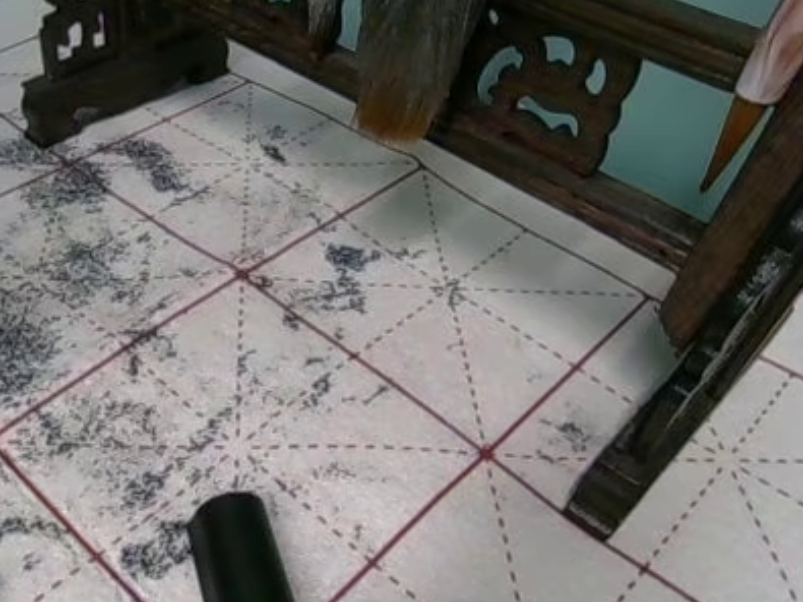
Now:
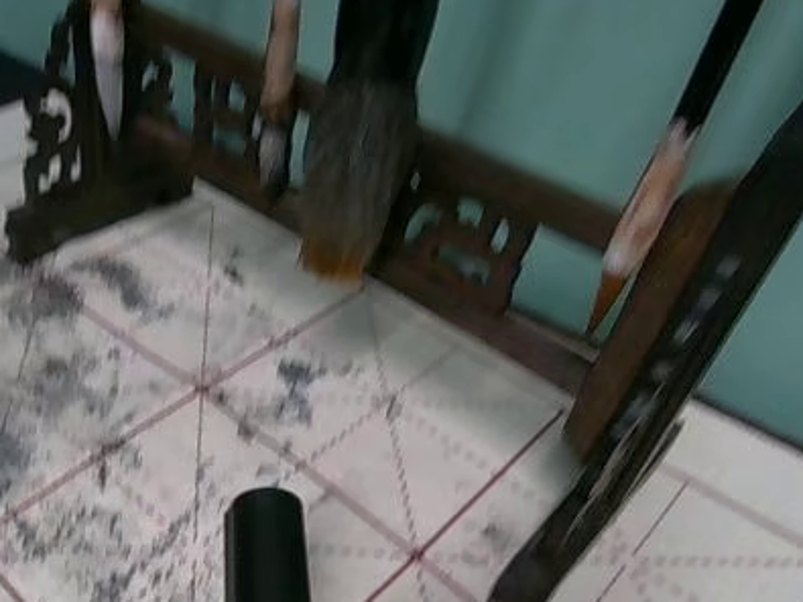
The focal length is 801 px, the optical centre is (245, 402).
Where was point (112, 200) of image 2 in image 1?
[139, 74]
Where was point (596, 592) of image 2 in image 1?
[691, 494]
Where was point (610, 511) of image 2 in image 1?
[713, 402]
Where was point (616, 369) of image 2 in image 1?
[733, 233]
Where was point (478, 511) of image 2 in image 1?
[554, 406]
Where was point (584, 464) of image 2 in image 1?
[685, 348]
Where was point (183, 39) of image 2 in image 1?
out of view
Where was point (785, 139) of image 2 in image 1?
out of view
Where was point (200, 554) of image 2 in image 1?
[243, 450]
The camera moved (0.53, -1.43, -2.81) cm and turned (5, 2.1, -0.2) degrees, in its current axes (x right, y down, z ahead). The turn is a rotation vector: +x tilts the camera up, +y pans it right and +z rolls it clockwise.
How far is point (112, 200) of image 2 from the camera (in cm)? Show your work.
In image 1: (139, 74)
Lens distortion: small
Without the rotation = (139, 74) rotated by (-5, -2.1, 0.2) degrees = (114, 151)
Disparity in y = 151 - 200 = -49 px
Pixels from centre = 151 - 402 = -251 px
Depth = (focal length * move down - pixels from centre * move ahead) / disparity = (801 * (-1.43) - (-251) * (-2.81)) / (-49) = (-1145.43 - 705.31) / (-49) = -1850.74 / (-49) = 37.8 cm
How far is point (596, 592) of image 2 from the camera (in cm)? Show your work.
In image 1: (691, 494)
Lens distortion: small
Without the rotation = (691, 494) rotated by (-5, -2.1, 0.2) degrees = (659, 565)
Disparity in x = 659 - 596 = 63 px
Pixels from centre = 659 - 245 = 414 px
Depth = (focal length * move right - pixels from centre * move ahead) / disparity = (801 * 0.53 - 414 * (-2.81)) / 63 = (424.53 - (-1163.34)) / 63 = 1587.87 / 63 = 25.2 cm
